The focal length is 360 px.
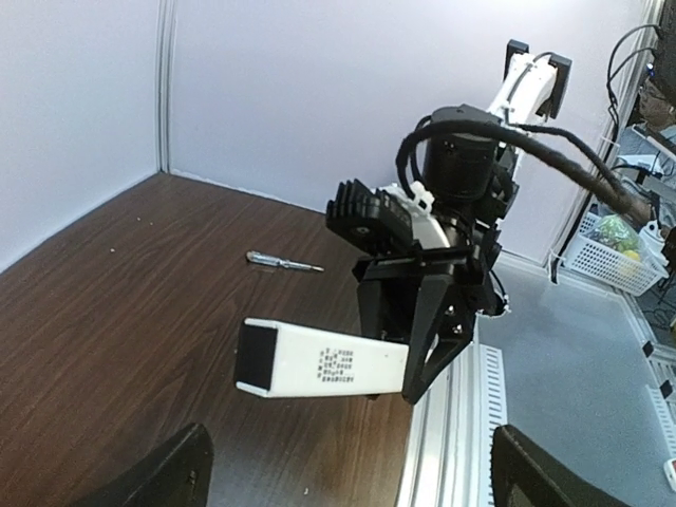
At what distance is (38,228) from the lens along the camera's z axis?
1.677 ft

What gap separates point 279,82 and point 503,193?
58.0 centimetres

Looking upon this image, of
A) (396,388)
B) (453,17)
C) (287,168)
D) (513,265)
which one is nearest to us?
(396,388)

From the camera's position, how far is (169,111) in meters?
0.79

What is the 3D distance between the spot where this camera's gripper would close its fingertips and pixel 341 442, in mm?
294

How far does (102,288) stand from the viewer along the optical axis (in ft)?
1.50

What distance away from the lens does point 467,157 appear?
0.786 ft

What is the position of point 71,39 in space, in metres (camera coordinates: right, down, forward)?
(-0.523, -0.425, 0.440)

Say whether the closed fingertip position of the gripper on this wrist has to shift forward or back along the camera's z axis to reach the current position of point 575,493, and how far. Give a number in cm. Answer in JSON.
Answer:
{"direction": "back", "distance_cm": 3.9}

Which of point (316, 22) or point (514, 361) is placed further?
point (316, 22)

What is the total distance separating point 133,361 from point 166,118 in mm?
683

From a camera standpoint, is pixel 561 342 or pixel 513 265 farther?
pixel 513 265

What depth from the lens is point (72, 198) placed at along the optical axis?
0.58m

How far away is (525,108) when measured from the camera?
345mm

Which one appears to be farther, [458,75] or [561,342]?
[458,75]

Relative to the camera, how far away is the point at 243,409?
0.36m

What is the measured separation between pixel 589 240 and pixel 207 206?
2.843ft

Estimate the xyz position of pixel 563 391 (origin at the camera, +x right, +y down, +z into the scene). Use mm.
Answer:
(329, 193, 450)

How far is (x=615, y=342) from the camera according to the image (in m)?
0.57

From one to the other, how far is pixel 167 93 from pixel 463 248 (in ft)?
2.83

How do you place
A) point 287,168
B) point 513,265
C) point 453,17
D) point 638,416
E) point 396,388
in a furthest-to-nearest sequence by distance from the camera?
point 287,168, point 513,265, point 453,17, point 638,416, point 396,388

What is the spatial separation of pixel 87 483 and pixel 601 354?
2.575ft

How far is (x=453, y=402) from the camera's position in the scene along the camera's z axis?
0.42 meters

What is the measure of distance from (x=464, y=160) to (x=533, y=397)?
0.38 meters

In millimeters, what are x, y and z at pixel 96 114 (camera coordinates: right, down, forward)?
(-531, -317, 580)

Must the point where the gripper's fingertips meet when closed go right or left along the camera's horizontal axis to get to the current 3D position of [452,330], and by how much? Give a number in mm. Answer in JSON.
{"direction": "right", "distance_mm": 72}

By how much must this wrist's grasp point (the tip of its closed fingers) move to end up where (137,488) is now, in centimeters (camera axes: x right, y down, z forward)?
(-4.6, -0.5, -3.6)
